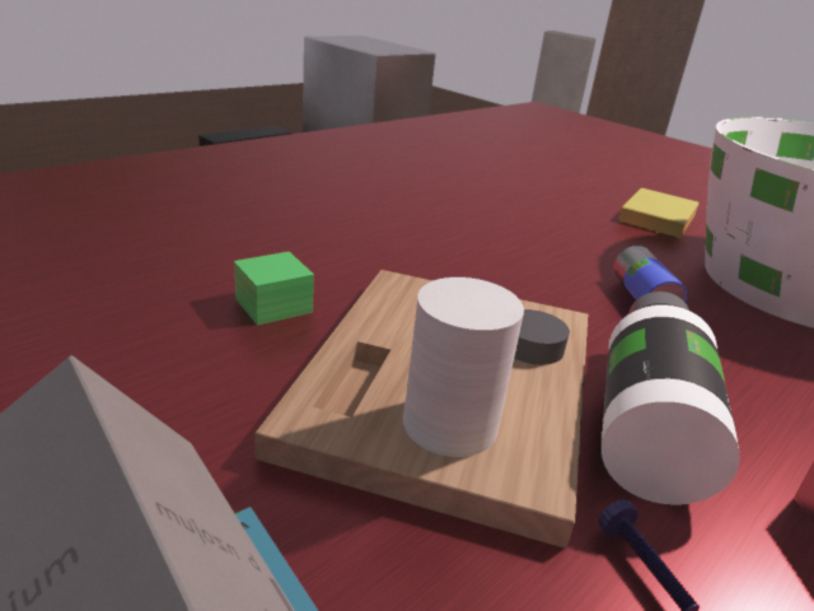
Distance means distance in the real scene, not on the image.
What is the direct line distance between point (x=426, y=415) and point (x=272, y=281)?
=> 130 mm
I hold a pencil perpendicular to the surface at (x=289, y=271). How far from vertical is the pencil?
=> 1°
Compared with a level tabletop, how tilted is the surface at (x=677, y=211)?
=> 0°
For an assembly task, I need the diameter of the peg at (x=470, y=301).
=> 39 mm
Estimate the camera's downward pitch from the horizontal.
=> 29°
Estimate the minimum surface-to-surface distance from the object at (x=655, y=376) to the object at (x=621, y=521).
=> 16 mm
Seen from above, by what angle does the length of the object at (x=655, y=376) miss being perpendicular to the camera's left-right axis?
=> 15°
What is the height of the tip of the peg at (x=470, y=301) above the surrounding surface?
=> 57 mm
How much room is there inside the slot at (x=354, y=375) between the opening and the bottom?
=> 11 mm
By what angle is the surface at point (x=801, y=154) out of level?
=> 79°
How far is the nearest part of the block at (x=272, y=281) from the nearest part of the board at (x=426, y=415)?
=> 25 mm
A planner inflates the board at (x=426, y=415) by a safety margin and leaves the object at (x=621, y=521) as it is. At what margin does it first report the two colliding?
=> 9 mm
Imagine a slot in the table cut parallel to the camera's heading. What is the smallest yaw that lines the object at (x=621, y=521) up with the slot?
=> 23°
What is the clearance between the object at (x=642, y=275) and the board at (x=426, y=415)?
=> 48 mm
